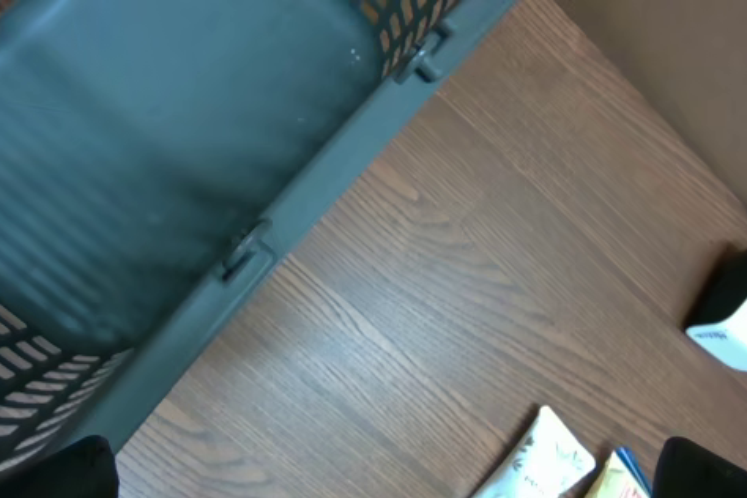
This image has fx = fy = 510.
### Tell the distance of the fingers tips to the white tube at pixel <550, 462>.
Something like 436mm.

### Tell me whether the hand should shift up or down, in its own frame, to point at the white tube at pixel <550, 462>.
It's down.

